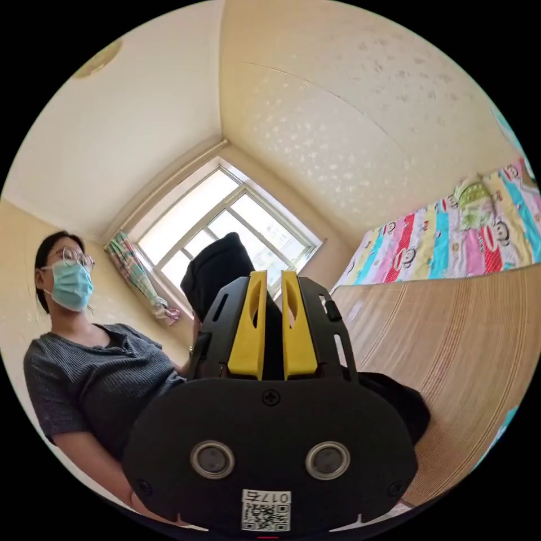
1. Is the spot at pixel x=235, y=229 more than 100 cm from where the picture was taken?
yes
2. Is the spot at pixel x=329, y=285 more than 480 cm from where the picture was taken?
no
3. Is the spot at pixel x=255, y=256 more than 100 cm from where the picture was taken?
yes
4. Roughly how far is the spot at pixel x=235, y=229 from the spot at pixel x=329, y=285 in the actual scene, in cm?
164 cm
